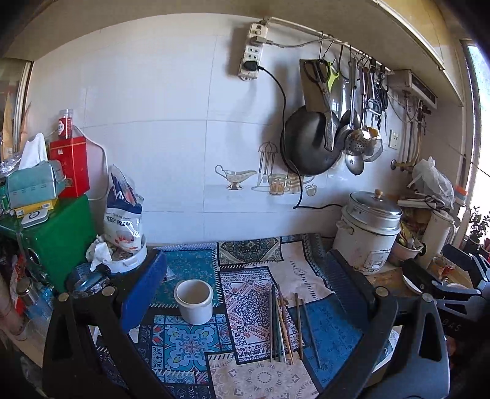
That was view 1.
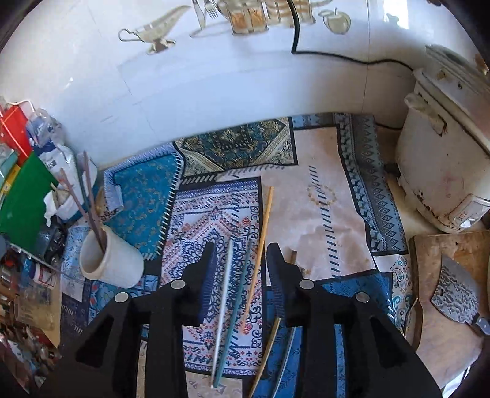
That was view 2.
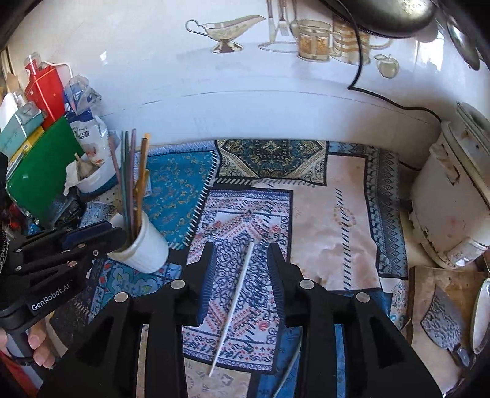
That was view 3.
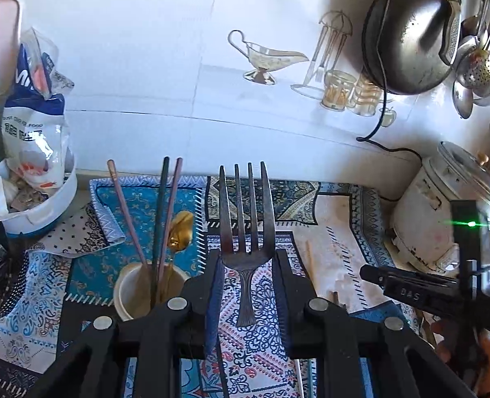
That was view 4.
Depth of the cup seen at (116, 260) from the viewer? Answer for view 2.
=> 23.2 cm
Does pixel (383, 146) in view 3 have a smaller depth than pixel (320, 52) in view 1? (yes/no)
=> yes
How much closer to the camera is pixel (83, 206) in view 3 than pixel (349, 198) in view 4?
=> 20.6 cm
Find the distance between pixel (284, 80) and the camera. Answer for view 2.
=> 26.8 cm
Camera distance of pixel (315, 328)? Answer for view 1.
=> 38.9 cm
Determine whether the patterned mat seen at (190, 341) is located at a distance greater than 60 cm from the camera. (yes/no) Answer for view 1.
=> no
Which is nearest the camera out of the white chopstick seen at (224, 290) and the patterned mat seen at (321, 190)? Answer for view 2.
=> the white chopstick
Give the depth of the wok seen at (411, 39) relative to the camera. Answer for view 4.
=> 26.2 cm
